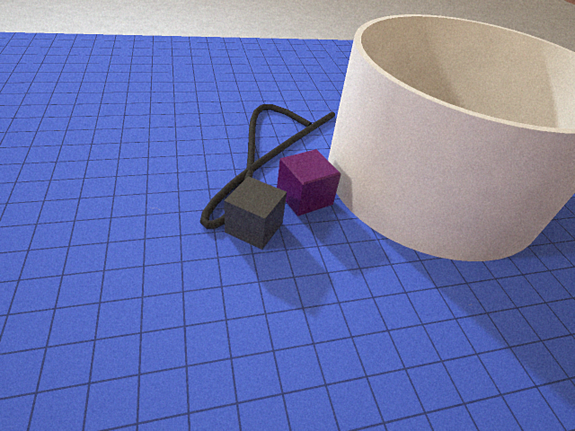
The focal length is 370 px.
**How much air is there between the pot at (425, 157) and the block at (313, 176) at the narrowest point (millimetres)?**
Approximately 9 millimetres

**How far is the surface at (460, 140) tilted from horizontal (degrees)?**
Approximately 90 degrees

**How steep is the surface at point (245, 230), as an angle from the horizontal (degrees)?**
Approximately 90 degrees

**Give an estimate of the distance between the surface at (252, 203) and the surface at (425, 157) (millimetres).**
Approximately 107 millimetres

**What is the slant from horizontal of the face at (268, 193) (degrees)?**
Approximately 0 degrees

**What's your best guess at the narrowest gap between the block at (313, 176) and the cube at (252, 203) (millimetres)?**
Approximately 13 millimetres

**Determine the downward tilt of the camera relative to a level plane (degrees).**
Approximately 44 degrees

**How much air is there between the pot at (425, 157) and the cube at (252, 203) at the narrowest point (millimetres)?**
Approximately 54 millimetres

